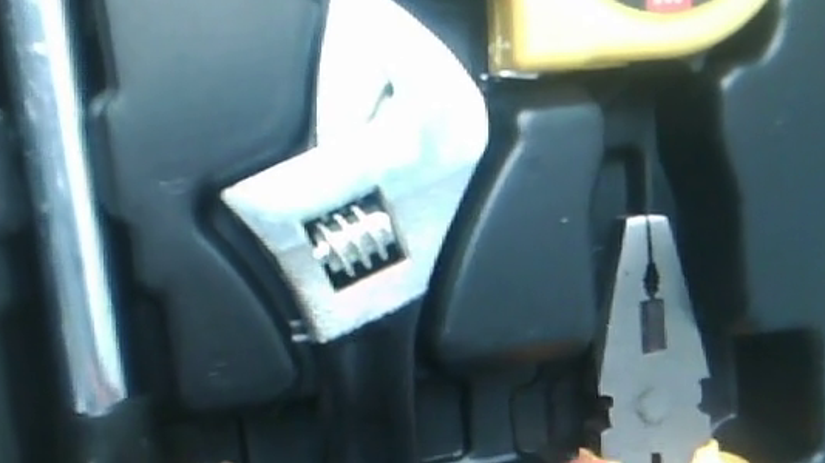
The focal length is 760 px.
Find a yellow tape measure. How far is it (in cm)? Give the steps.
Pixel: (549, 23)
Opposite edges: (490, 27), (740, 27)
Size in the image = 740 − 490 = 250 px
Actual size ≈ 4.7 cm
Distance from the camera = focal length × actual size ÷ size in the image = 760 × 4.7 ÷ 250 = 14.3 cm
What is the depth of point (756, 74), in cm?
14.8
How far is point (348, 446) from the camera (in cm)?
14.6
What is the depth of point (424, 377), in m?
0.153
